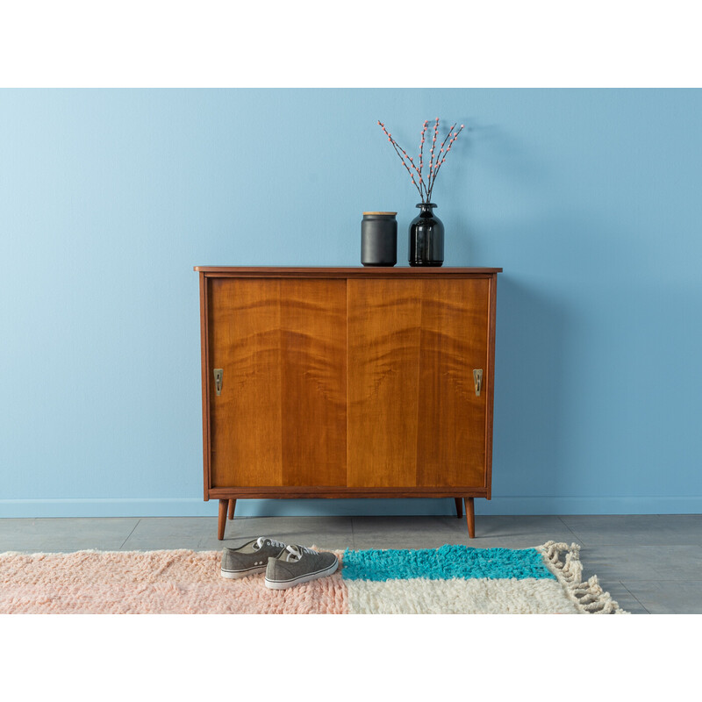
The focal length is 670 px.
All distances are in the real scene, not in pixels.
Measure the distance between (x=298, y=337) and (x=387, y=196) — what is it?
73cm

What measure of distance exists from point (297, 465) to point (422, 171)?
4.06 feet

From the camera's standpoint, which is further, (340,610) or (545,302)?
(545,302)

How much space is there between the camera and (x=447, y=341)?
2.30 metres

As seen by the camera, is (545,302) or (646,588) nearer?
(646,588)

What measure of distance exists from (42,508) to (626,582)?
218 centimetres

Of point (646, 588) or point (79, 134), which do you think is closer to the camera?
point (646, 588)

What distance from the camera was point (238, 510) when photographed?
2.70 meters

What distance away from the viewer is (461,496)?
93.4 inches

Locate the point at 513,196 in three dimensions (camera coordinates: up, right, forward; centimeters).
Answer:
(61, 65, 265)

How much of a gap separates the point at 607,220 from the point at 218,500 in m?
1.91

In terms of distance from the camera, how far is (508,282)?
2676 millimetres

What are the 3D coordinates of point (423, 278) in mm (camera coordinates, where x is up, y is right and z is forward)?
(247, 247, 2277)

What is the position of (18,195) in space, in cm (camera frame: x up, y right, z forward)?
(60, -129, 259)

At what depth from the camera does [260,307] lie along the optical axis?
2273 millimetres

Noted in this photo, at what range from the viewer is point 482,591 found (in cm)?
200

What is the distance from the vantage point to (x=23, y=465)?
2.68 m

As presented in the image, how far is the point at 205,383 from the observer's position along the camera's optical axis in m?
2.29

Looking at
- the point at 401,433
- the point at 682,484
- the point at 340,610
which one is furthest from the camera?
the point at 682,484

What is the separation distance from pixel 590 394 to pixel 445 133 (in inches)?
47.1

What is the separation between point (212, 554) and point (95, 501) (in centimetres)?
70

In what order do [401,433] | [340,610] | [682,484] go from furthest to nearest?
[682,484] → [401,433] → [340,610]

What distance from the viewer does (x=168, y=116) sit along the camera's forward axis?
101 inches
